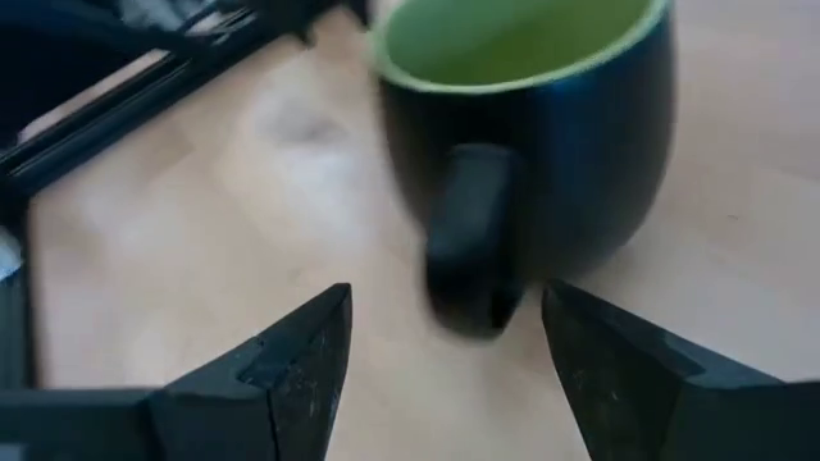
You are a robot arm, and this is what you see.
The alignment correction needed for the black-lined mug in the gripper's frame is 30 mm to the right and 45 mm up.
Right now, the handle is 22 mm from the gripper tips.
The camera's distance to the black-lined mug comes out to 108 mm.
